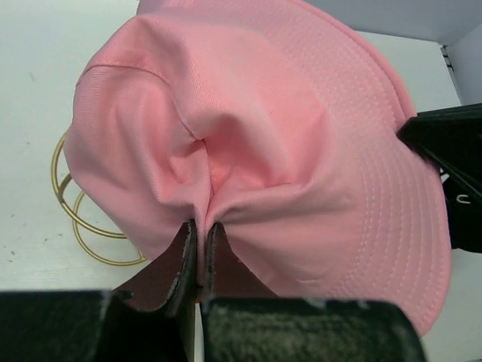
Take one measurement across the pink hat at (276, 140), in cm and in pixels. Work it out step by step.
Physical size ~ 18.8 cm
Edge pixels: (77, 84), (440, 186)
Size in the image = sqrt((440 - 77)**2 + (186 - 84)**2) = 377 px
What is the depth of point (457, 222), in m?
0.456
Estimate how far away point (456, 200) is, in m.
0.437
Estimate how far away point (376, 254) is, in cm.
16.6
